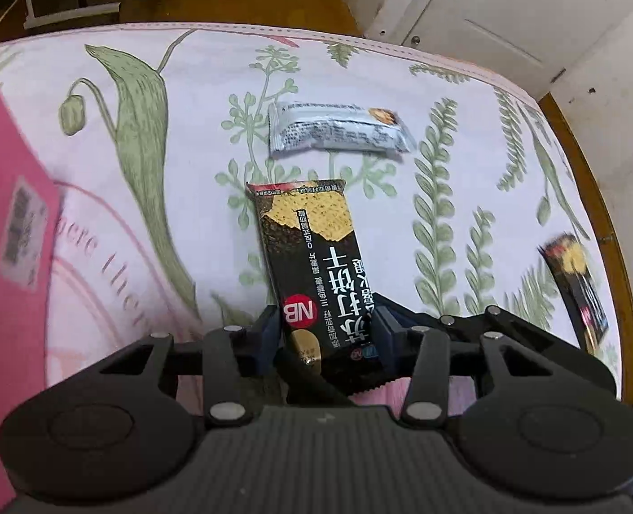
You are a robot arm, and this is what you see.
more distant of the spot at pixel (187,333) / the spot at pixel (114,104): the spot at pixel (114,104)
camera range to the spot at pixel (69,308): 15.0 centimetres
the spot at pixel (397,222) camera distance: 22.7 centimetres
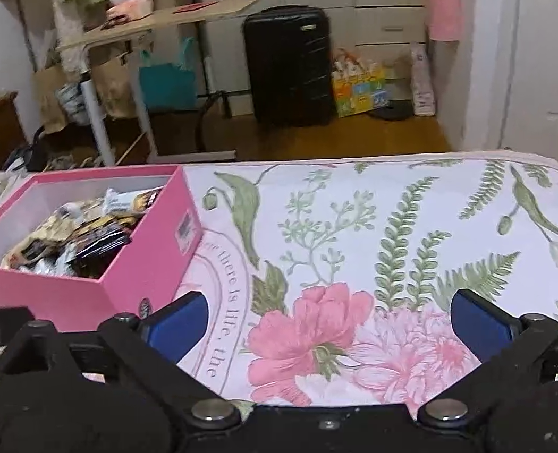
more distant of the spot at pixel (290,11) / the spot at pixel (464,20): the spot at pixel (290,11)
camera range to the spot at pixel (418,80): 169.3 centimetres
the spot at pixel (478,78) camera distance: 117.3 centimetres
